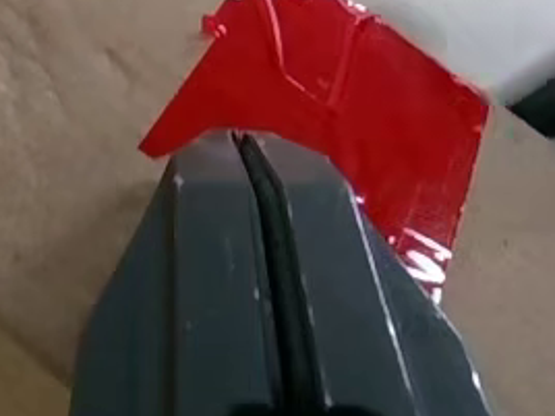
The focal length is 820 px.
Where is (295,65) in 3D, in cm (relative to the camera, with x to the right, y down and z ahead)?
(0.3, -2.2, 12.4)

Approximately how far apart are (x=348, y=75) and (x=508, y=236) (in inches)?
1.32

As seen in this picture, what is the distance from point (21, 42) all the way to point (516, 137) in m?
0.081

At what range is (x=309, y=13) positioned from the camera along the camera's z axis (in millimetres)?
132

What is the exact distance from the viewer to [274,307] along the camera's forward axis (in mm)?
72

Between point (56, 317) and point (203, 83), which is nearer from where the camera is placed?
point (56, 317)

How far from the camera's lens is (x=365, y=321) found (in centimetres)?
6.6

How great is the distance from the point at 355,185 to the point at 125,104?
0.034m

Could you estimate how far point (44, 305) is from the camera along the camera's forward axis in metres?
0.083

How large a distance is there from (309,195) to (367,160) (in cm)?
3.5

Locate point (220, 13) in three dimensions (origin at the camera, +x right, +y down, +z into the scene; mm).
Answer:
(-9, -30, 122)

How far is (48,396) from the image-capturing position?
82 mm

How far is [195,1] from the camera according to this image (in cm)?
12.1

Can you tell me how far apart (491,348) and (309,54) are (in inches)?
1.96

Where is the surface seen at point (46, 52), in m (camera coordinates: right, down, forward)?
(-0.030, -0.020, 0.103)

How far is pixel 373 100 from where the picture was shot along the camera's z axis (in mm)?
128

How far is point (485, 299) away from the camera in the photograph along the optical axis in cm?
11.6

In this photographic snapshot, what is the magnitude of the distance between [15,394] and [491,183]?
7.8 centimetres

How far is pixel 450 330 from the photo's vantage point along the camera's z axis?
2.68 inches
